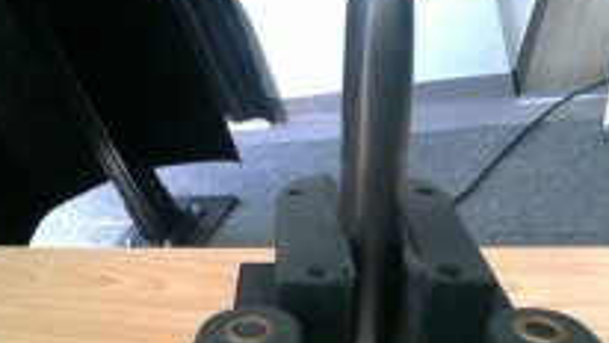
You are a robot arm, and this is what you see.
distance from camera to pixel (x=595, y=220) = 1.22 meters
distance camera to the knife located at (x=376, y=72) = 0.08 meters
pixel (x=137, y=107) vs pixel (x=335, y=341) farther = pixel (x=137, y=107)
pixel (x=164, y=66) distance from lens = 1.43 meters
larger camera distance pixel (x=69, y=31) or pixel (x=252, y=69) = pixel (x=252, y=69)
